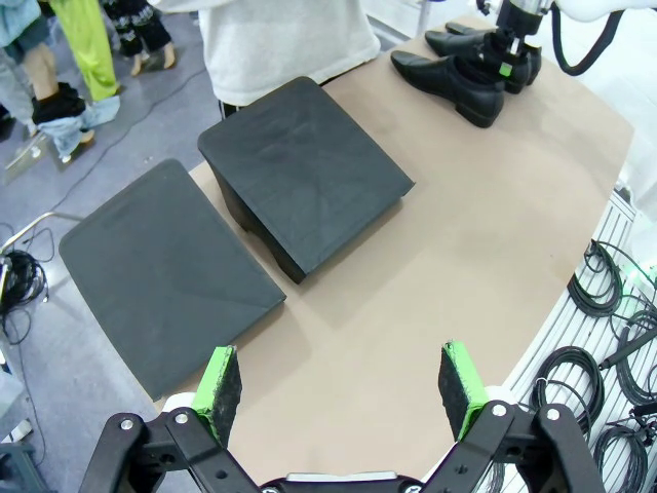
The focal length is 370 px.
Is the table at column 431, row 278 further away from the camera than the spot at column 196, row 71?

No

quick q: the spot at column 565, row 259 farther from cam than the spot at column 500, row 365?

Yes

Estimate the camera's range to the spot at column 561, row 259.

Approx. 21 inches

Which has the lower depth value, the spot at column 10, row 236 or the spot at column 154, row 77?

The spot at column 10, row 236

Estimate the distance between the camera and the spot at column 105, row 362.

Approx. 50 inches

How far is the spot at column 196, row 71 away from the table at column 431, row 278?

Approx. 86 inches

